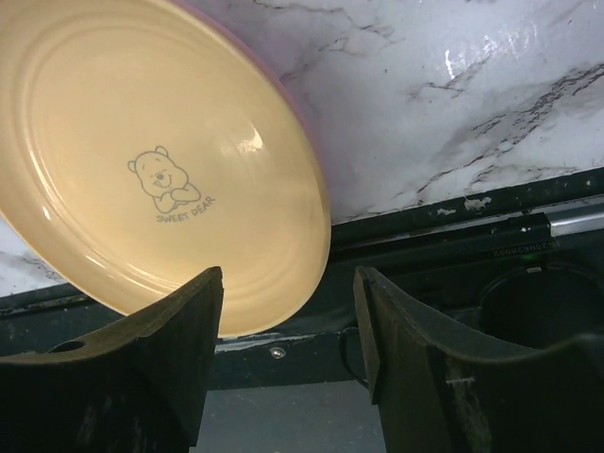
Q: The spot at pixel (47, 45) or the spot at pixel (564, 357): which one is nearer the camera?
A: The spot at pixel (564, 357).
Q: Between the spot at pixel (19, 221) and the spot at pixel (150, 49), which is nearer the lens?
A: The spot at pixel (150, 49).
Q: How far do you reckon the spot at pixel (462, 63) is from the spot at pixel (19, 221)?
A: Around 26cm.
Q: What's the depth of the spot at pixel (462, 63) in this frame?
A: Around 16cm.
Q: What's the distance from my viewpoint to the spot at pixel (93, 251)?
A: Around 25cm.
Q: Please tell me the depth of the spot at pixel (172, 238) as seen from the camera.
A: Around 23cm.
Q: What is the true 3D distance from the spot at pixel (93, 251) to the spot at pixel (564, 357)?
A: Around 27cm.
